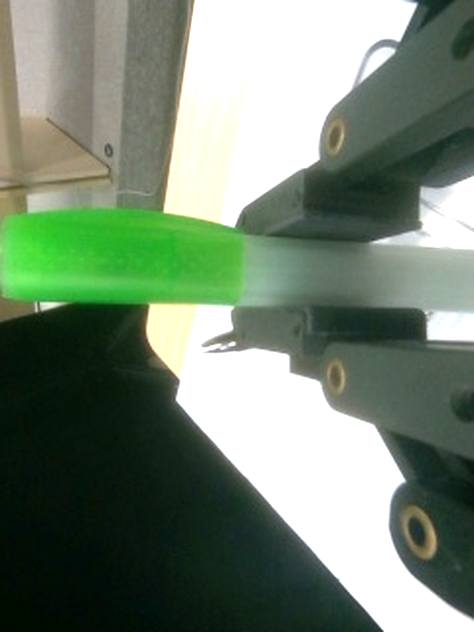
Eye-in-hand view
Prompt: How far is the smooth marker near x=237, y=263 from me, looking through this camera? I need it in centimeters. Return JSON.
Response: {"answer_cm": 8}

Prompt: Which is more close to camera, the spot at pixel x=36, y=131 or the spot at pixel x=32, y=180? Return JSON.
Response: {"answer": "spot at pixel x=32, y=180"}

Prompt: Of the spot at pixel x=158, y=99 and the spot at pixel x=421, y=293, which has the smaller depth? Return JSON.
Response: {"answer": "spot at pixel x=421, y=293"}

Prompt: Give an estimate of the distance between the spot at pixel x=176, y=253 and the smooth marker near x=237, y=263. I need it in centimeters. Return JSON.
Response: {"answer_cm": 1}

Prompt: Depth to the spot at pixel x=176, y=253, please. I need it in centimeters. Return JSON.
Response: {"answer_cm": 7}

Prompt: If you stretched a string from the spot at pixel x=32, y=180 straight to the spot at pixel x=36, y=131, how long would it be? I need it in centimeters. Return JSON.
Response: {"answer_cm": 44}

